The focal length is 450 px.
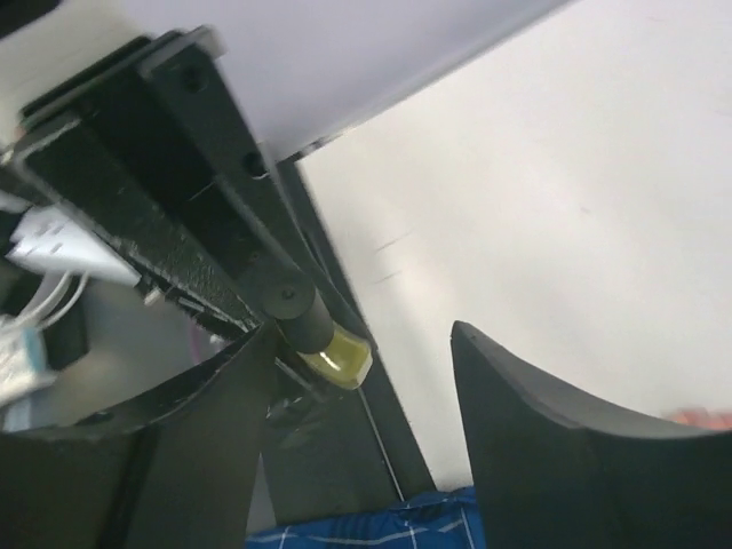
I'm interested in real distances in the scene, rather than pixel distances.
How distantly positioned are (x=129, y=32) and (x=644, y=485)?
17.8 centimetres

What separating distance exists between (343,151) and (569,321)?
1.249 feet

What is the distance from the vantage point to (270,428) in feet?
1.623

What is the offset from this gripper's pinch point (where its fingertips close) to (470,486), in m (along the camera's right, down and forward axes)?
(0.091, 0.162, 0.237)

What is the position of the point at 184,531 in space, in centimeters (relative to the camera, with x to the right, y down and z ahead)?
(-3.2, 4.4, 7.8)

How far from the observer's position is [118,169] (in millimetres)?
135

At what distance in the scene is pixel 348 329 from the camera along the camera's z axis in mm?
157

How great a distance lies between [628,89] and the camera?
0.525 meters

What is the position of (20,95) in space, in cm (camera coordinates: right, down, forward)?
(-10.6, -5.7, 13.5)

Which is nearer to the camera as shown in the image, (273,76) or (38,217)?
(38,217)

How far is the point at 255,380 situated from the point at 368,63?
2.057 feet

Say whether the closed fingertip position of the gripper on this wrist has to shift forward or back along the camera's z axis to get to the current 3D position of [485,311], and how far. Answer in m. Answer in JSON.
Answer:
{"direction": "forward", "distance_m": 0.323}

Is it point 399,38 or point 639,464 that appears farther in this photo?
point 399,38

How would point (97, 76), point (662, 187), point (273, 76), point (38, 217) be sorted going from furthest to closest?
point (273, 76), point (662, 187), point (38, 217), point (97, 76)

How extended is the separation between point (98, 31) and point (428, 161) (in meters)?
0.476

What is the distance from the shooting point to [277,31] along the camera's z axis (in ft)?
1.878

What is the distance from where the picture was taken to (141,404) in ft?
0.268

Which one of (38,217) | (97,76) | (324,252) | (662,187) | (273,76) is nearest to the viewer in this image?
(97,76)

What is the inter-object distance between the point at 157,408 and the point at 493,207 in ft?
1.610

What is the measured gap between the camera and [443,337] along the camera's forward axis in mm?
476

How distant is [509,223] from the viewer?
505 mm

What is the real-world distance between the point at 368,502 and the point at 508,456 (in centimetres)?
38.0

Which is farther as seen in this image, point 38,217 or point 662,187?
point 662,187

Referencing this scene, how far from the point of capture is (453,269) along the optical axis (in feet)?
1.657

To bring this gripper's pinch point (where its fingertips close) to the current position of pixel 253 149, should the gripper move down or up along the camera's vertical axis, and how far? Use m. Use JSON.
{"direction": "up", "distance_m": 0.063}

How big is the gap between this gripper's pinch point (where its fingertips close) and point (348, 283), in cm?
39.6

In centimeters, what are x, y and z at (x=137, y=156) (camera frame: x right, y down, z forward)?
(-7.6, -4.1, 14.7)
